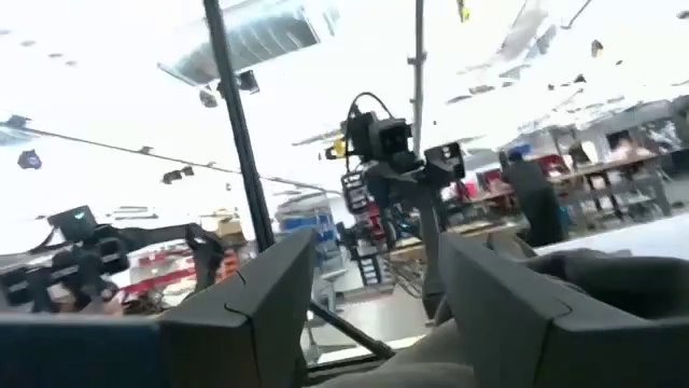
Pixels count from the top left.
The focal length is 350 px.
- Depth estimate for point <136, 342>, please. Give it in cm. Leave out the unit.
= 3.6
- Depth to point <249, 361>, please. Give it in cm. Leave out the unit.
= 6.0
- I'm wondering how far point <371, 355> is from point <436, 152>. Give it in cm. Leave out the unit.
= 55.0
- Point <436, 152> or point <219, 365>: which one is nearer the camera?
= point <219, 365>
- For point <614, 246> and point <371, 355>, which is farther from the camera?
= point <371, 355>
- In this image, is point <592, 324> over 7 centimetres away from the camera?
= No
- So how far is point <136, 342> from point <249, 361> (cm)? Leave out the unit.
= 2.9
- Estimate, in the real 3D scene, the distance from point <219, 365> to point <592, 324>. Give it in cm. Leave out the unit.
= 5.7
